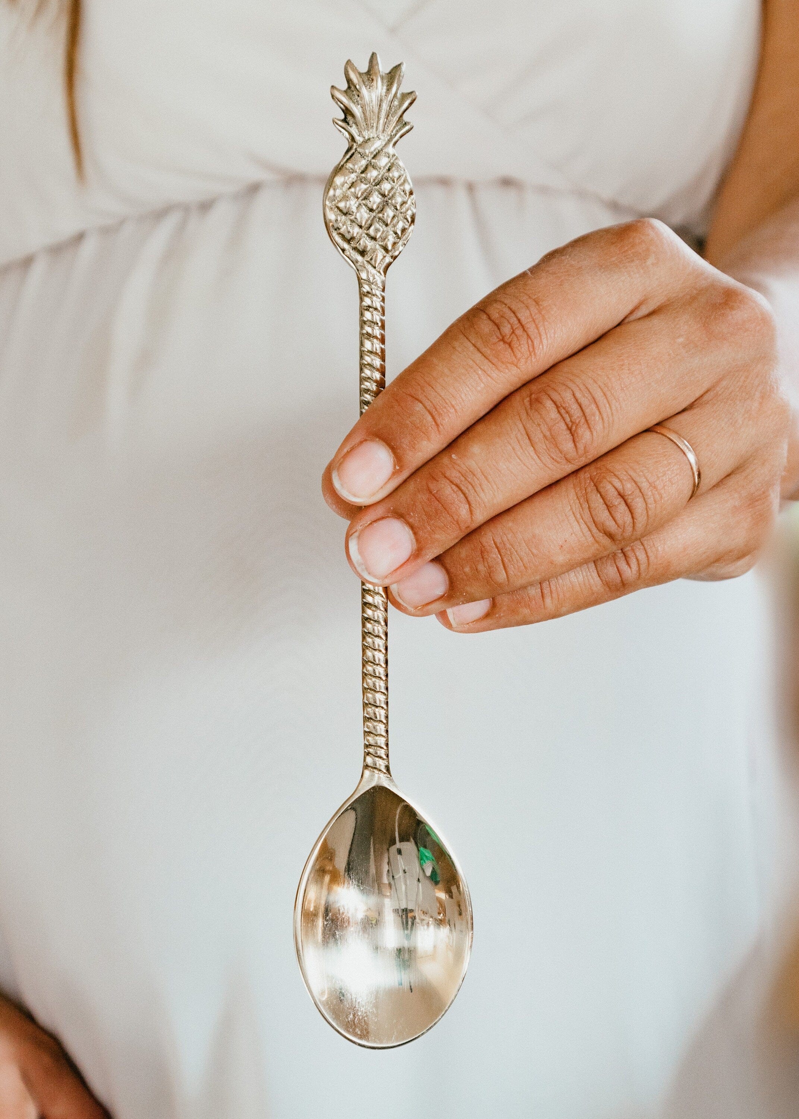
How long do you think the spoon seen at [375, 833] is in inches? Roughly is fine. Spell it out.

Eight inches

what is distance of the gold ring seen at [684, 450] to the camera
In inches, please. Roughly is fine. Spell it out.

Eight inches

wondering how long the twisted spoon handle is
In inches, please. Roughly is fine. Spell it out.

Four inches

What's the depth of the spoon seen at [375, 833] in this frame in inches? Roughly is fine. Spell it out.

Nine inches

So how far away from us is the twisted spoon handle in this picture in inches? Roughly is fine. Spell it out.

Nine inches

